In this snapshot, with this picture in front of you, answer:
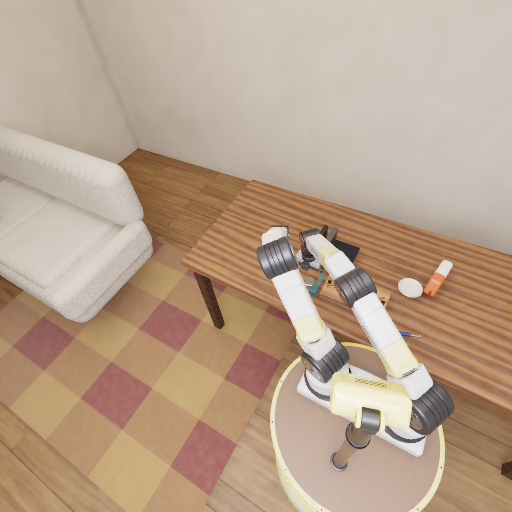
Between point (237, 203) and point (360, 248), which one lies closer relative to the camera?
point (360, 248)

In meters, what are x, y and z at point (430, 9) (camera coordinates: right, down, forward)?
(0.940, -1.328, 1.763)

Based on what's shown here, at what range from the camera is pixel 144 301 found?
8.497 feet

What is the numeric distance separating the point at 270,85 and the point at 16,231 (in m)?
2.190

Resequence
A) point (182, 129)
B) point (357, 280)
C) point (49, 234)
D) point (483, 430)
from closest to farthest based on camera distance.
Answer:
1. point (357, 280)
2. point (483, 430)
3. point (49, 234)
4. point (182, 129)

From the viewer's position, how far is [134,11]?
2.703 meters

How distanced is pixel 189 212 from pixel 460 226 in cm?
236.9

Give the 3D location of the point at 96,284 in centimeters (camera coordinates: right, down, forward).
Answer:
(-101.4, 18.1, 208.0)

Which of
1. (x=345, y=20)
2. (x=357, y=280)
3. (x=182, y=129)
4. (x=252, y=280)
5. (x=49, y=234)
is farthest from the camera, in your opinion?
(x=182, y=129)

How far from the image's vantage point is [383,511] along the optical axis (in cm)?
97.2

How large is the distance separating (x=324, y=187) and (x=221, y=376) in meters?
1.866

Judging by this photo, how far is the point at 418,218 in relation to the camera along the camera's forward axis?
273.3 cm

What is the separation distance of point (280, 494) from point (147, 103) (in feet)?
11.617

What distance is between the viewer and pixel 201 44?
2.607m

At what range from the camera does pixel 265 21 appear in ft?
7.337

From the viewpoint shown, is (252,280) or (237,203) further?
(237,203)

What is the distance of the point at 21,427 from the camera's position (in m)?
2.077

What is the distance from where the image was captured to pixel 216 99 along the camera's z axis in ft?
9.575

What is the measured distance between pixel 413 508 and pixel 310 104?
244.4cm

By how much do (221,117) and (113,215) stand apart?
4.770 ft

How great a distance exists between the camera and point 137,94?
11.117 feet

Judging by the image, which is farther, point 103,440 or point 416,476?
point 103,440

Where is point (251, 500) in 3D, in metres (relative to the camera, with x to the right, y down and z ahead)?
(-0.024, 1.300, 1.740)
